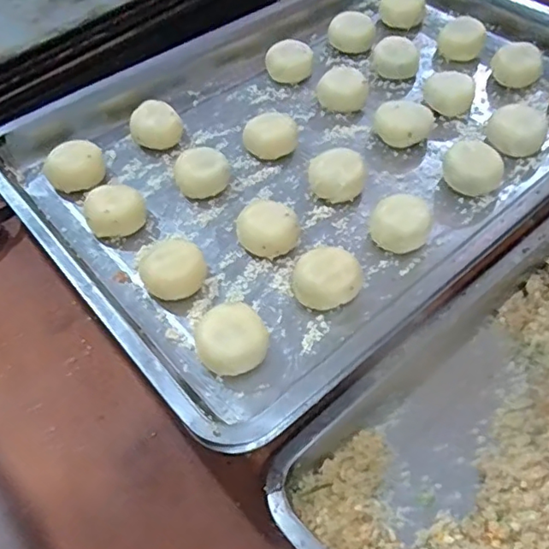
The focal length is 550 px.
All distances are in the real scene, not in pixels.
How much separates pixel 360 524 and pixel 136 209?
1.002ft

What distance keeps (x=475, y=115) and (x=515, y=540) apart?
42.5 centimetres

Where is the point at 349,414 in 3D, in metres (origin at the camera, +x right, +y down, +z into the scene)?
(0.051, 0.096, 0.381)

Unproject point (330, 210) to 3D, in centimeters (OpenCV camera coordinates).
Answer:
(5.1, -5.8, 50.6)

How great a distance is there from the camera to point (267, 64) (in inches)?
24.91

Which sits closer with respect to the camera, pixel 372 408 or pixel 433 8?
pixel 372 408

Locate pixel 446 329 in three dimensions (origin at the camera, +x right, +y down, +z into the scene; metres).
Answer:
(0.130, 0.042, 0.419)

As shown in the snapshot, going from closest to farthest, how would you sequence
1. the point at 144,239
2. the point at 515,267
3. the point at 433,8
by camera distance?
1. the point at 515,267
2. the point at 144,239
3. the point at 433,8

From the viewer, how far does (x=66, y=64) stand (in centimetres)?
69.0

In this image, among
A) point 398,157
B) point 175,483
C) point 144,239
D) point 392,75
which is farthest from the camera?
point 392,75

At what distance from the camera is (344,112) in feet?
1.971

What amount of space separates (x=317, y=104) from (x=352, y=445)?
378 millimetres

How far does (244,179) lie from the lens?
0.537 m

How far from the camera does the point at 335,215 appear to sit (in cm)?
50.3

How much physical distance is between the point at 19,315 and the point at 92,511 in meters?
0.188

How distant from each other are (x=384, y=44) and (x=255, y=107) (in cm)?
16.5

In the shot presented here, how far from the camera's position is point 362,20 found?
667 mm

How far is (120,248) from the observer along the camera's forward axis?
487mm

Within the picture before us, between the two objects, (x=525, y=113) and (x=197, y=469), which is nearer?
(x=197, y=469)

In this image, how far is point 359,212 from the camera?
505mm

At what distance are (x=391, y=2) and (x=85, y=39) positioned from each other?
38.5 centimetres

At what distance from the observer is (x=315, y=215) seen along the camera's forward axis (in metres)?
0.502

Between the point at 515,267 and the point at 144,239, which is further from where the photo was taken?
the point at 144,239
